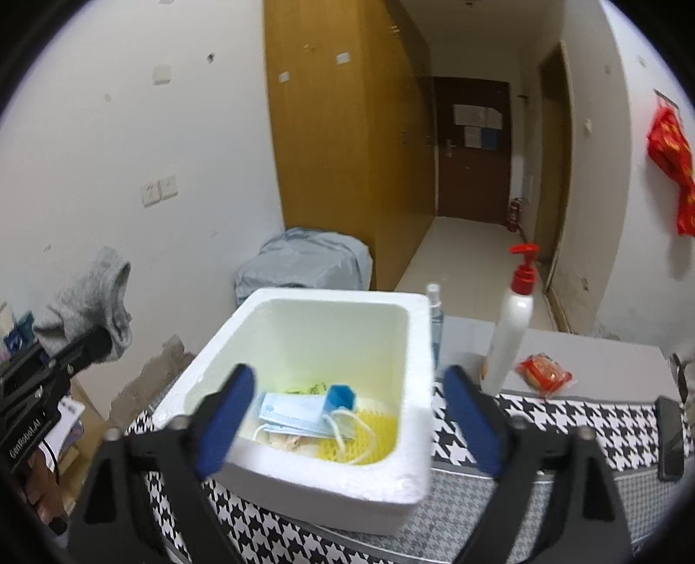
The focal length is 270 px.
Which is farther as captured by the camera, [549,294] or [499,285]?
[499,285]

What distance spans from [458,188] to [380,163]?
2433 mm

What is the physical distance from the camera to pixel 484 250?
8.130 ft

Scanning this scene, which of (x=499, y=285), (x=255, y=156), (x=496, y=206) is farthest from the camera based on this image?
(x=496, y=206)

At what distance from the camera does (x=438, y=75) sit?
96.37 inches

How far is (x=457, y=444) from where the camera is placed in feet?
0.82

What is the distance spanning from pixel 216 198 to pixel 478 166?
3.23m

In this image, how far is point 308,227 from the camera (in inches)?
60.48

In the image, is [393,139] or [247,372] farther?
[393,139]

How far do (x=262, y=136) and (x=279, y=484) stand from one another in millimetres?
1555

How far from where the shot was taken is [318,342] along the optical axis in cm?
26.1

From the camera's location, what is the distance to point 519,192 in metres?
2.83

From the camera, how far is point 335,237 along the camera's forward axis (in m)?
1.42

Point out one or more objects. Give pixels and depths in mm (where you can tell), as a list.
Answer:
- foam box [417, 347]: 176 mm
- face mask [295, 412]: 241 mm
- slim clear spray bottle [434, 321]
- red-orange plastic packet [545, 375]: 282 mm
- grey cloth [93, 299]
- crumpled pale blue sheet [304, 260]: 1271 mm

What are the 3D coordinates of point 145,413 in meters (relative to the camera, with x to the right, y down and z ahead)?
(-0.318, 0.185, 0.296)

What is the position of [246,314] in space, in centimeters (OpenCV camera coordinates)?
(-9.3, 1.8, 22.9)

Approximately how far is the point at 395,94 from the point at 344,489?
74.74 inches

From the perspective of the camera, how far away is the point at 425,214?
2721mm
